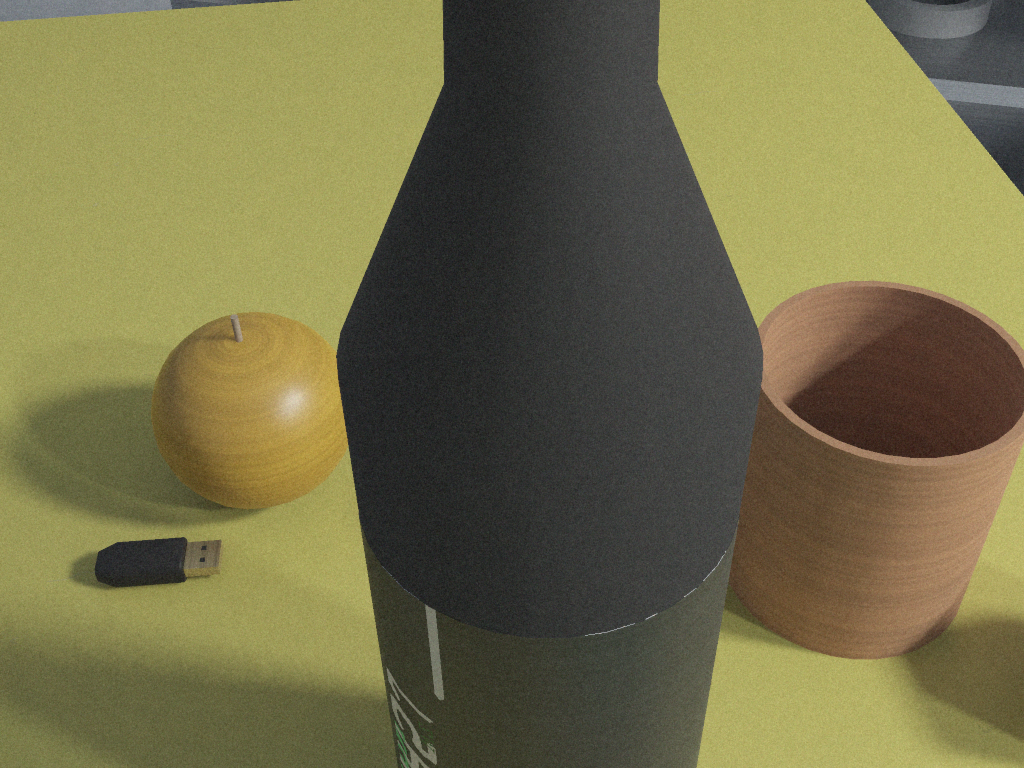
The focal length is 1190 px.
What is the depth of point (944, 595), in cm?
36.7
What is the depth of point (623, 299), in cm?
17.6
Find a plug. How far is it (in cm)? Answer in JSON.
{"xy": [157, 561], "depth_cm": 40.2}
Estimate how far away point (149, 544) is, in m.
0.408
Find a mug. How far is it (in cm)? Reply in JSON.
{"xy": [861, 514], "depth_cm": 33.7}
